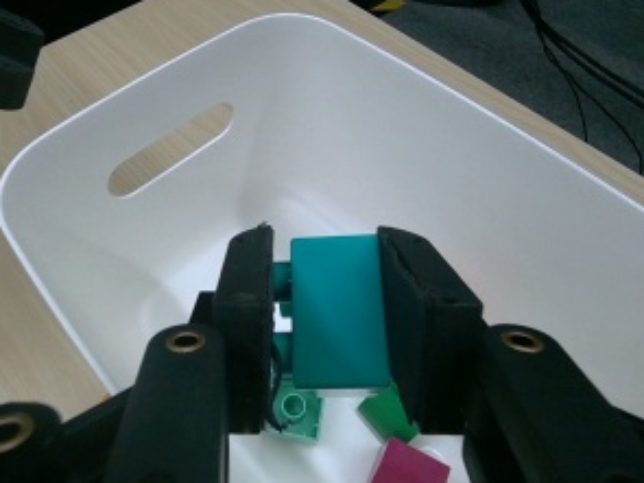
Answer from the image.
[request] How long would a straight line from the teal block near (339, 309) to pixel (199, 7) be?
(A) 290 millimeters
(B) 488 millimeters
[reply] (B)
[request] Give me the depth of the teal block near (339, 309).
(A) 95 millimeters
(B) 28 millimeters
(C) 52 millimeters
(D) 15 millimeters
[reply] (A)
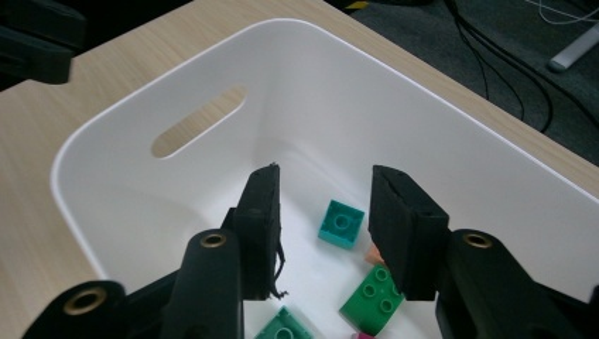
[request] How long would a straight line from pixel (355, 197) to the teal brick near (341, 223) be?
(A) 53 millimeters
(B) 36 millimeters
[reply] (B)
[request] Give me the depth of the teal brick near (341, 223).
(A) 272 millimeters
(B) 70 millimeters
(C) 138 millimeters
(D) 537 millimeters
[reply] (A)
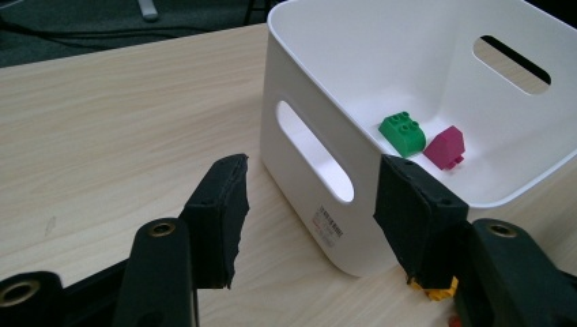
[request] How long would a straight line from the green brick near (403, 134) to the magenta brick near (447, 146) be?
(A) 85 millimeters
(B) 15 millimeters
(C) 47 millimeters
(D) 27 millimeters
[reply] (C)
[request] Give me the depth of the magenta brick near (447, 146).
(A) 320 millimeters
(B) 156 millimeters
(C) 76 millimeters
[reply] (A)
